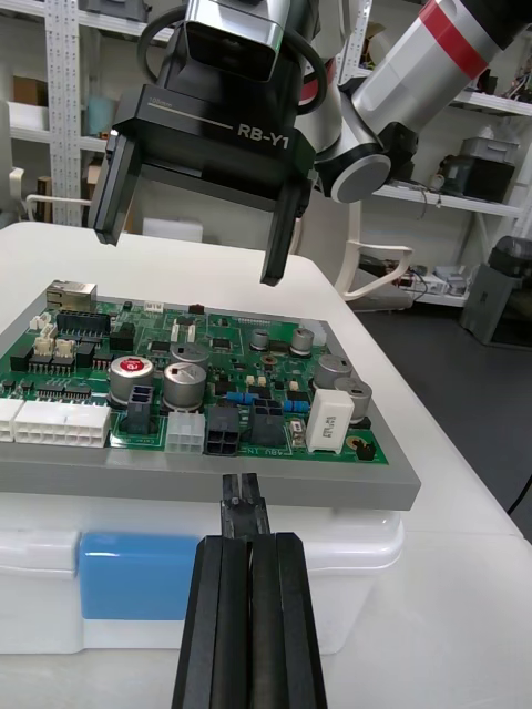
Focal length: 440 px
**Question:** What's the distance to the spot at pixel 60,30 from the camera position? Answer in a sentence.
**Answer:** That's 225.0 cm.

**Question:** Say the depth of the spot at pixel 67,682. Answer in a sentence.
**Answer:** The depth is 22.6 cm.

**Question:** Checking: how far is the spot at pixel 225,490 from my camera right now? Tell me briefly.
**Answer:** Maybe 12.5 cm.

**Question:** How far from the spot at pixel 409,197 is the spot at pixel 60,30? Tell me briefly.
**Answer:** 225.4 cm or so.

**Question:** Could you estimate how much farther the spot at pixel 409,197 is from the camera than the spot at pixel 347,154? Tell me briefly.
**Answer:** About 246.5 cm further away.

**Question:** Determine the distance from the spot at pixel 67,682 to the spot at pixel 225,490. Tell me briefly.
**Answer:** roughly 19.2 cm

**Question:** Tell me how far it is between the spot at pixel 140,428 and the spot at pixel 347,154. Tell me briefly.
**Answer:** Somewhere around 40.5 cm.

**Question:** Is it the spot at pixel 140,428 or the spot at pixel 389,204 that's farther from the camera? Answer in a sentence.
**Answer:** That would be the spot at pixel 389,204.

